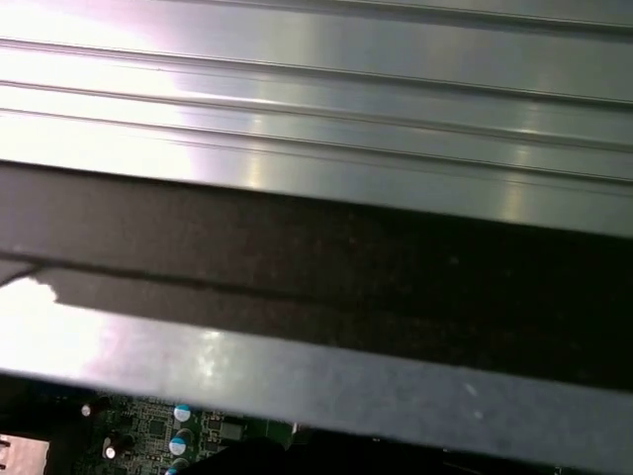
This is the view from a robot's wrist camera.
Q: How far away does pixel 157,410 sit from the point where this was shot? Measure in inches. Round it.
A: Around 7 inches.
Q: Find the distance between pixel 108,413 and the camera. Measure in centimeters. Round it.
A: Around 18 centimeters.
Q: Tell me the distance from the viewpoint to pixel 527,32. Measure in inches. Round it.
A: Around 8 inches.
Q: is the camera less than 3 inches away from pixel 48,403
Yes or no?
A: No.
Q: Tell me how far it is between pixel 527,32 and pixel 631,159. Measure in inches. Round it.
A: Around 3 inches.
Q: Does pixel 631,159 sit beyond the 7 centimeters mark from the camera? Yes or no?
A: Yes.
